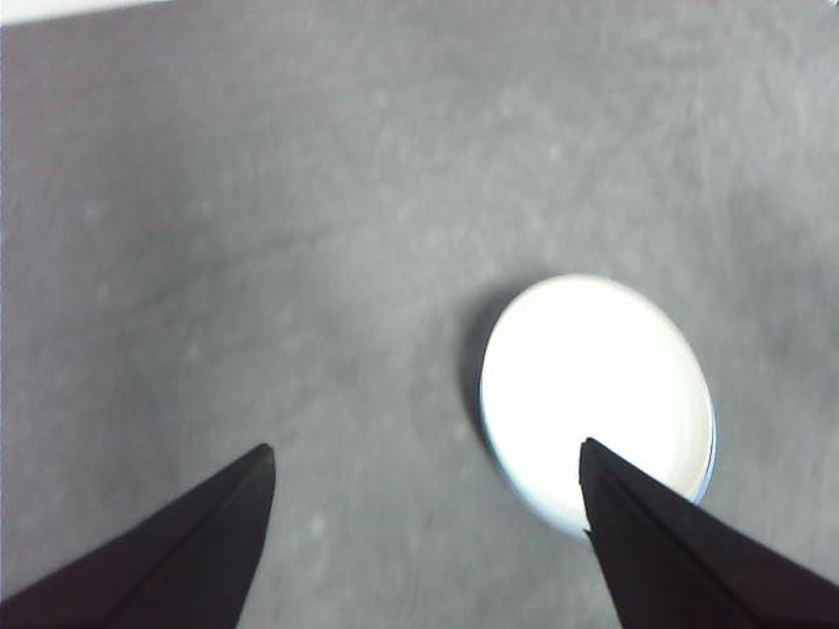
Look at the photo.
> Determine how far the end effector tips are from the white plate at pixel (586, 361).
Around 40 centimetres
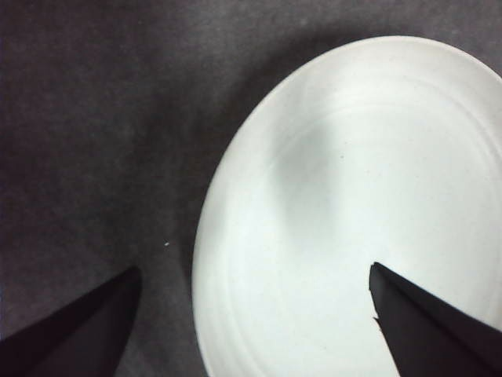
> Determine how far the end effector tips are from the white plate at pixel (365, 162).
Around 9 centimetres
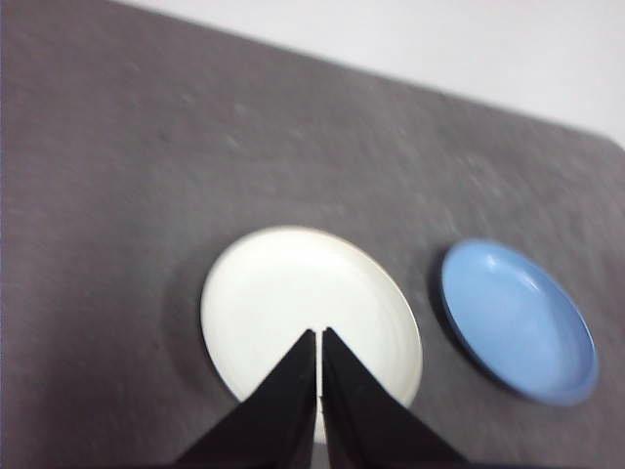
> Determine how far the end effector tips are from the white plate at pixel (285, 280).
Around 31 centimetres
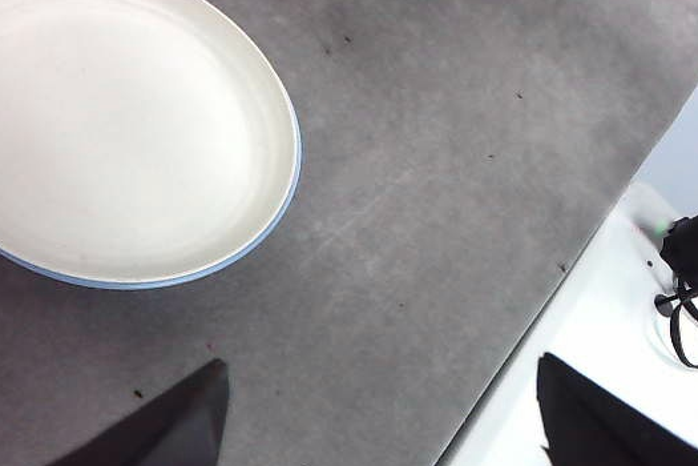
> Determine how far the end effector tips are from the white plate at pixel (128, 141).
Around 29 centimetres
